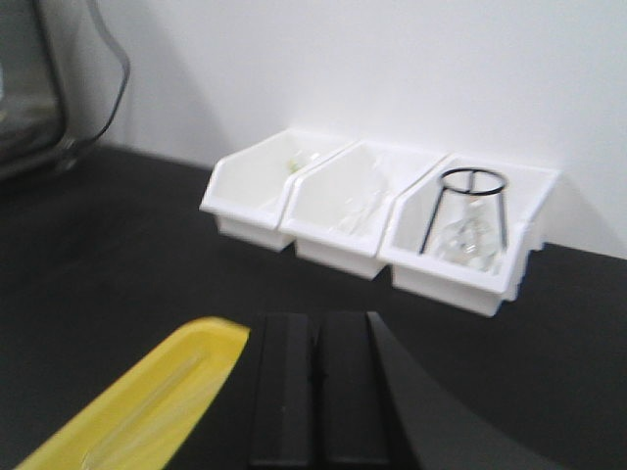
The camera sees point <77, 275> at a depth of 0.716 m.
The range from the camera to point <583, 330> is 0.545 m.
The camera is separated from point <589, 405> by 0.455 m.
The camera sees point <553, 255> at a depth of 0.686 m.
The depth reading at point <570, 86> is 0.620 m.
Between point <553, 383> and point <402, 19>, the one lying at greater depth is point <402, 19>.
